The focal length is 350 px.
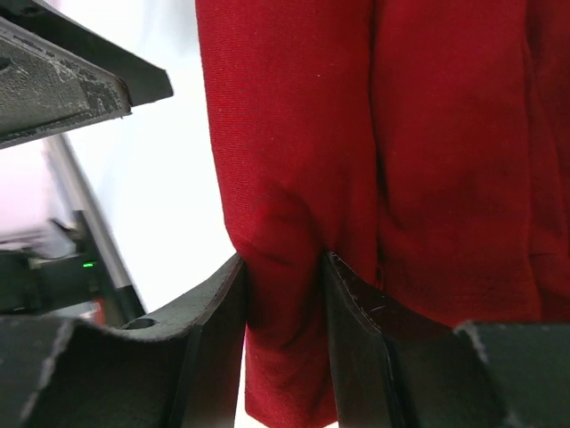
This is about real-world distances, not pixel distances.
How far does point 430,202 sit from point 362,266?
3.8 centimetres

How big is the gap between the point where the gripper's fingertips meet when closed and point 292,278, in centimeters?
2.1

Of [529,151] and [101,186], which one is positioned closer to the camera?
[529,151]

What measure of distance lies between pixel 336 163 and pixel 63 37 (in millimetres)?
151

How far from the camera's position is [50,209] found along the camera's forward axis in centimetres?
68.0

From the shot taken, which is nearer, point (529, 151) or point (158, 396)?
point (158, 396)

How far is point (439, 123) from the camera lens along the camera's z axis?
0.422ft

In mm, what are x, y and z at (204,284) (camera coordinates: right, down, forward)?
(-25, 21, 101)

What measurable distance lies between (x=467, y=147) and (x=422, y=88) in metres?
0.028

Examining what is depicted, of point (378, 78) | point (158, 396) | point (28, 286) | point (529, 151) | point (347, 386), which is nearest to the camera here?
point (158, 396)

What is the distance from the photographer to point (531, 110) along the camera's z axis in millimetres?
116

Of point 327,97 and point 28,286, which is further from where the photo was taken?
point 28,286

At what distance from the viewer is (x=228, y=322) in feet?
0.303

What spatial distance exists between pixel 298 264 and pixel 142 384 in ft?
0.283

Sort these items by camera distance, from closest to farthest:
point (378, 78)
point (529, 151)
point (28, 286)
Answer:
point (529, 151), point (378, 78), point (28, 286)

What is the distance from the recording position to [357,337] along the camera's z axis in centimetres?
7.1

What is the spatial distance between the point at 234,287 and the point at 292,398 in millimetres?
65

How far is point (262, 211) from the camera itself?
0.406 feet

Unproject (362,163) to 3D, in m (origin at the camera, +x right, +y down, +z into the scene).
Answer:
(0.029, -0.020, 0.139)

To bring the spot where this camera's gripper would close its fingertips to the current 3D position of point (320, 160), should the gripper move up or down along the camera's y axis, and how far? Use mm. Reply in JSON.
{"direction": "up", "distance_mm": 36}

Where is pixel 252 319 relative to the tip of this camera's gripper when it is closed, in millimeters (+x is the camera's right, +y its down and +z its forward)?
(-13, 24, -16)

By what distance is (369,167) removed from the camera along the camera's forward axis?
14.2cm

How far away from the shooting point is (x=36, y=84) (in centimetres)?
12.6

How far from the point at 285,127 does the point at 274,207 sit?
28 mm

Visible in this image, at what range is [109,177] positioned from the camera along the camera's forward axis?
0.433 m

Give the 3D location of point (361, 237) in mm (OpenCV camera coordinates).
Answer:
(29, 10, 144)

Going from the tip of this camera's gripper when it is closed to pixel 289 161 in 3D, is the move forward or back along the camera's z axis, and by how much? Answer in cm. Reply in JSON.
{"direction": "back", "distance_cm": 2.6}
